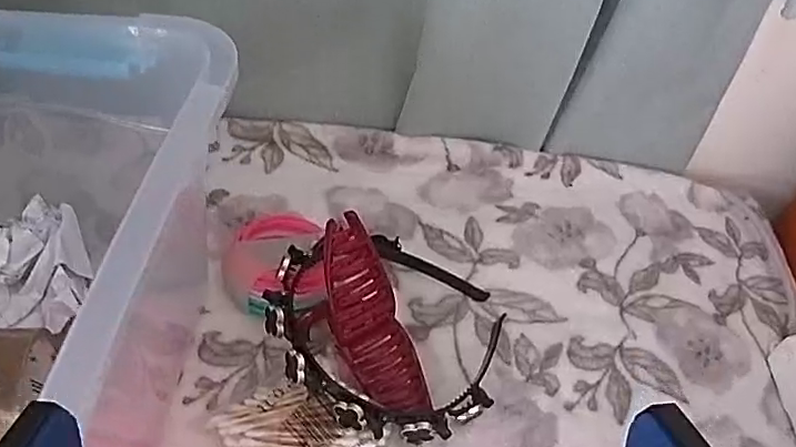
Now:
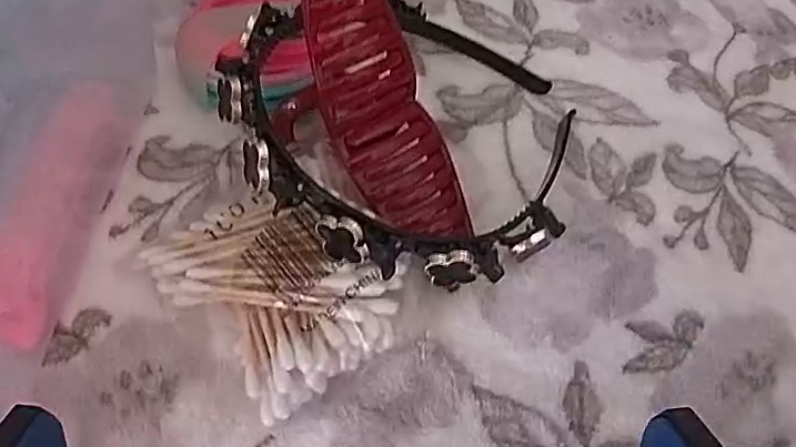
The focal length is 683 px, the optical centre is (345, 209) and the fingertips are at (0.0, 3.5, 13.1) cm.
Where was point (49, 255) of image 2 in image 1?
[142, 416]
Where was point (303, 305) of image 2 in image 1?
out of view
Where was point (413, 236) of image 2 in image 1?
[393, 411]
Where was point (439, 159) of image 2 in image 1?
[409, 358]
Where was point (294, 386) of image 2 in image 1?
out of view
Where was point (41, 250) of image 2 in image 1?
[136, 412]
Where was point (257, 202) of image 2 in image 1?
[293, 388]
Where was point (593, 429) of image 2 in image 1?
out of view
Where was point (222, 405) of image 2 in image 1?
out of view
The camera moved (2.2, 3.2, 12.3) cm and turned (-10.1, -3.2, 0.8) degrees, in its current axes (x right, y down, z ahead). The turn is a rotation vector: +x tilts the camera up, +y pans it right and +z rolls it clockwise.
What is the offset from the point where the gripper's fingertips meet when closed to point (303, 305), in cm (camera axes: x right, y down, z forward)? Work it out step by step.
Same point in image 1: out of view, so can't triangulate
Depth by eye ≈ 20.9 cm
Right of the camera = (x − centre x) × depth ÷ focal length = (303 − 345) × 20.9 ÷ 683 = -1.3 cm
Down from the camera = (y − centre y) × depth ÷ focal length = (305 − 209) × 20.9 ÷ 683 = 2.9 cm
From the fingertips = (right, down, depth) − fingertips = (-1.3, 2.9, 20.9) − (0.0, 3.5, 13.1) = (-1.3, -0.6, 7.8) cm
Between the fingers? no
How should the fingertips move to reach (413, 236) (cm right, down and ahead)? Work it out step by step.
Same point in image 1: (393, 411)
Lens distortion: too large to triangulate
Depth by eye ≈ 21.3 cm
Right of the camera = (x − centre x) × depth ÷ focal length = (413 − 345) × 21.3 ÷ 683 = 2.1 cm
Down from the camera = (y − centre y) × depth ÷ focal length = (236 − 209) × 21.3 ÷ 683 = 0.8 cm
From the fingertips = (right, down, depth) − fingertips = (2.1, 0.8, 21.3) − (0.0, 3.5, 13.1) = (2.1, -2.7, 8.2) cm
Between the fingers? no
